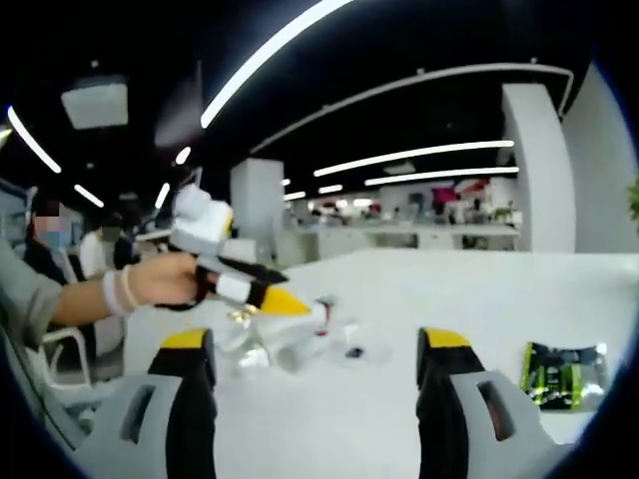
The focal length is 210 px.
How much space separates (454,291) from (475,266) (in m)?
0.26

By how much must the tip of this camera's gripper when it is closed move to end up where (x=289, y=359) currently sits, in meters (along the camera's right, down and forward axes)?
(-0.045, 0.089, 0.092)

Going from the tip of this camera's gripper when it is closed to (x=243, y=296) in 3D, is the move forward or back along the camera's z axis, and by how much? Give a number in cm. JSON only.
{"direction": "forward", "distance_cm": 7.7}

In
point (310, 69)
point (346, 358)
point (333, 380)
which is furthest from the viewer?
point (310, 69)

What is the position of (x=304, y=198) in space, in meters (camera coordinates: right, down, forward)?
(-0.317, -0.970, 5.032)

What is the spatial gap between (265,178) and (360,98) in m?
2.29

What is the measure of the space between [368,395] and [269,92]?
322.9 centimetres

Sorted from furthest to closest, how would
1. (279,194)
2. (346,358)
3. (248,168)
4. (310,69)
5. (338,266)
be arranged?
(279,194) → (248,168) → (310,69) → (338,266) → (346,358)

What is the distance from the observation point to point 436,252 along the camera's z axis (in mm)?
847

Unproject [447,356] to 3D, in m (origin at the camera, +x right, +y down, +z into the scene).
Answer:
(0.056, 0.051, 0.068)

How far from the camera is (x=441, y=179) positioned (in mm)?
4215

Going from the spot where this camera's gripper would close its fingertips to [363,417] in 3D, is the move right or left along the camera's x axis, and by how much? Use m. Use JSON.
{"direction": "right", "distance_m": 0.031}

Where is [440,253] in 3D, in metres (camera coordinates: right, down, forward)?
(0.547, 0.069, 0.823)

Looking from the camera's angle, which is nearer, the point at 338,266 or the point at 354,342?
the point at 354,342

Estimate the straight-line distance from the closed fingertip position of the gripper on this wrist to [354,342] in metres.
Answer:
0.18

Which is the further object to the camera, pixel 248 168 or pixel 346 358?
pixel 248 168

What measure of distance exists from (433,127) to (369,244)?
2.70 metres

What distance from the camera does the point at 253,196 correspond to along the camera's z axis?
3588 millimetres

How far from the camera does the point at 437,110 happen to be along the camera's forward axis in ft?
8.64

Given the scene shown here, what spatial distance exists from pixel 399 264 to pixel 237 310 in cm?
56.1

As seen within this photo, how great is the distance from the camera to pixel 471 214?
3.01 metres

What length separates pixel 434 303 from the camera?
36.3cm

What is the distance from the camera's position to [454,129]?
3085 millimetres

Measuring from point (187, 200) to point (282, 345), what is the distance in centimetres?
20.8

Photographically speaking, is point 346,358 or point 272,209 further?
point 272,209

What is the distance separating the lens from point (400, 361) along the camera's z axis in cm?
21.5

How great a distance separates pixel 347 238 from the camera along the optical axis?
9.068ft
